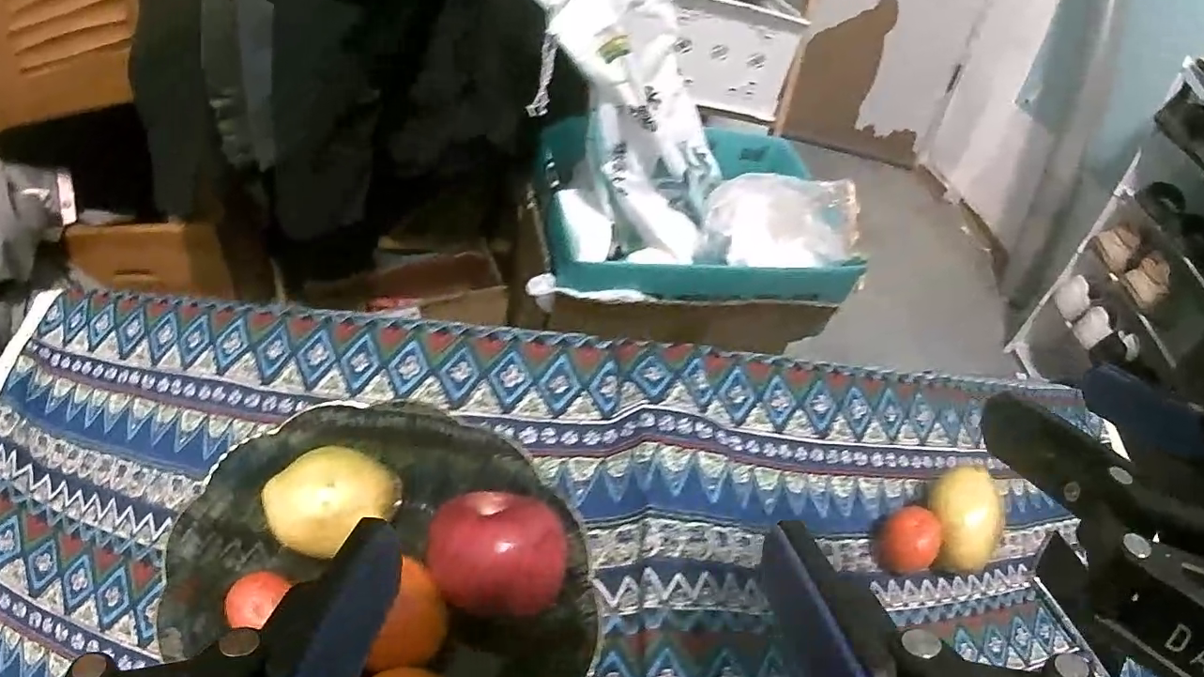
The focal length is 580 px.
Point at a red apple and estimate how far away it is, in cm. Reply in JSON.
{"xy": [495, 549], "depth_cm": 26.8}
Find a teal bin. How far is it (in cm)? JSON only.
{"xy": [563, 143], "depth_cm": 64.3}
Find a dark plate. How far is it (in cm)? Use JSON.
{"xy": [516, 676], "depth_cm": 28.6}
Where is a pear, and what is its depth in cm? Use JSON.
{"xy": [328, 490], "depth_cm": 28.4}
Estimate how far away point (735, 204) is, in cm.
59.1
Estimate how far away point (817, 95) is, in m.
1.514
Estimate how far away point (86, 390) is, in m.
0.336
